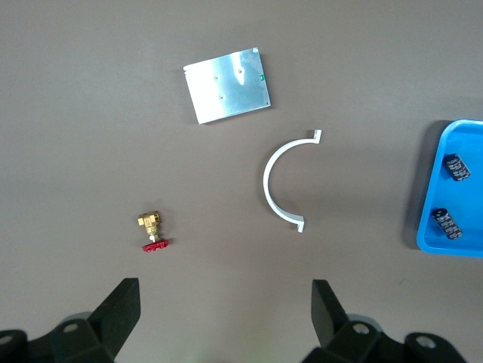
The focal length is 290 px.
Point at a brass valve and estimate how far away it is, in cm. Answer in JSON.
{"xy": [149, 219], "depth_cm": 57.1}
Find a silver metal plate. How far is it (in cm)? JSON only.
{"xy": [227, 85], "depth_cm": 50.0}
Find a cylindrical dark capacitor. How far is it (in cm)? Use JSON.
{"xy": [445, 221], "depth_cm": 57.1}
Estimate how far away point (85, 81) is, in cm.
53.0
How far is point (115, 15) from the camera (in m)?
0.51
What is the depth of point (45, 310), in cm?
63.6
